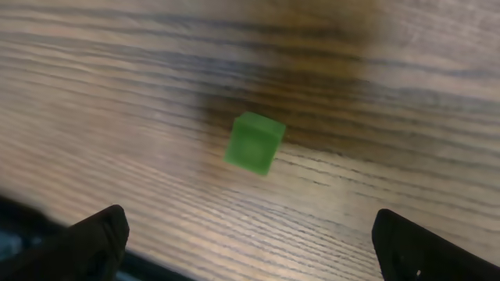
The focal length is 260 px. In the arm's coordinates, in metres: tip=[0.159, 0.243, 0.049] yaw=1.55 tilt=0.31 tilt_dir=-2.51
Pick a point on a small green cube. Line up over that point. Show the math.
Small green cube: at (255, 144)
Going straight down, the gripper lands at: (271, 164)
Error right in the image ≈ -0.005 m
Error up in the image ≈ 0.020 m
Image right, in the arm's axes = (cos(yaw), sin(yaw)) = (cos(1.55), sin(1.55)) = (0.021, 1.000)
Image up, in the arm's axes = (-sin(yaw), cos(yaw)) = (-1.000, 0.021)
Move = error right · image right + error up · image up = -0.005 · (0.021, 1.000) + 0.020 · (-1.000, 0.021) = (-0.020, -0.005) m
Target = tip + move = (0.159, 0.243) + (-0.020, -0.005) = (0.139, 0.238) m
Distance to move = √((-0.020)² + (-0.005)²) = 0.021 m
Lined up to begin with (within 0.02 m)? 0.021 ≥ 0.02, so no
